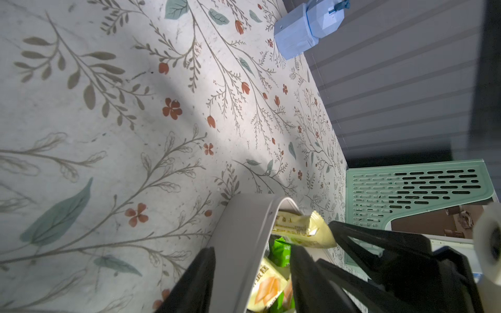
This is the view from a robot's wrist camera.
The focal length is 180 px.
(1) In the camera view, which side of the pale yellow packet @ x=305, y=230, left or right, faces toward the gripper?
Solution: Left.
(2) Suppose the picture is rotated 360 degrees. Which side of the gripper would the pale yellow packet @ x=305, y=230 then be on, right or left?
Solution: Right.
